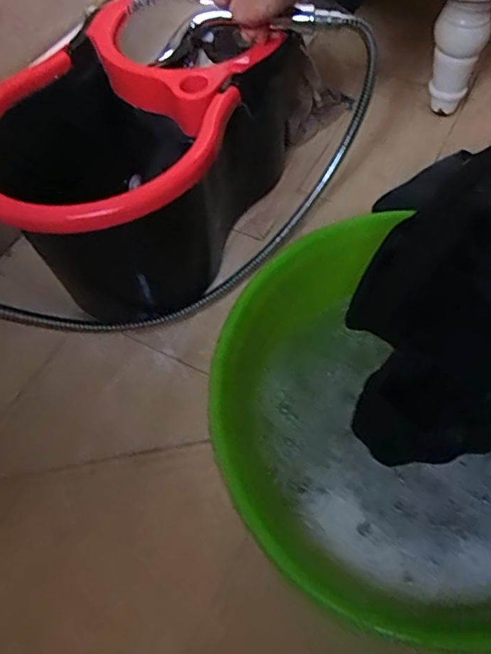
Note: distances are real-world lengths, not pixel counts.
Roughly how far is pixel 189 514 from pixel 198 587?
6.3 centimetres

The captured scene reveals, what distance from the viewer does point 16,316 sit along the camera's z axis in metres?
0.552

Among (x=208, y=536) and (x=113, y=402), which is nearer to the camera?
(x=208, y=536)

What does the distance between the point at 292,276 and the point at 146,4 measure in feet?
1.245

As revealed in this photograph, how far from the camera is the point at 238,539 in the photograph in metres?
0.560

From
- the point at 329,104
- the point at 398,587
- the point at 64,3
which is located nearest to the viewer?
the point at 398,587

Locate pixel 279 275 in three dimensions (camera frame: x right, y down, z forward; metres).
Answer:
(0.035, -0.052, 0.544)

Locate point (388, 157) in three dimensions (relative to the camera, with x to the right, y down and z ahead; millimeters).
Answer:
(211, -251, 781)

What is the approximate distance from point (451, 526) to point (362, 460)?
8.9 centimetres

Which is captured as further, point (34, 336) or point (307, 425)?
point (34, 336)

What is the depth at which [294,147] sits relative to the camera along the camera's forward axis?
79.5cm

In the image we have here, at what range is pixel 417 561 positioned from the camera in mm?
454

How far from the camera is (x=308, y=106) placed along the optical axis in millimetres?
792

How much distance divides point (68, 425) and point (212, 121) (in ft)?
1.148

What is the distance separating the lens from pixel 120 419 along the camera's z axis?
2.059ft

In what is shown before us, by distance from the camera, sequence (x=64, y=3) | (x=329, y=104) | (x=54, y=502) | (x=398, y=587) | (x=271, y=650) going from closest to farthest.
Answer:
(x=398, y=587)
(x=271, y=650)
(x=54, y=502)
(x=64, y=3)
(x=329, y=104)

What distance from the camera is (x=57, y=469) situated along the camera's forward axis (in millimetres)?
606

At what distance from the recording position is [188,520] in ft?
1.886

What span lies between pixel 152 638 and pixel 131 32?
610 mm

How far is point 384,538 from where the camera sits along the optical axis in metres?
0.468

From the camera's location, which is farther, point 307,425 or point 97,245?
point 97,245

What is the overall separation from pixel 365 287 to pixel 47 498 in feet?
1.232

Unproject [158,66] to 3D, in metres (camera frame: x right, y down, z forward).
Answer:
(-0.096, -0.290, 0.595)
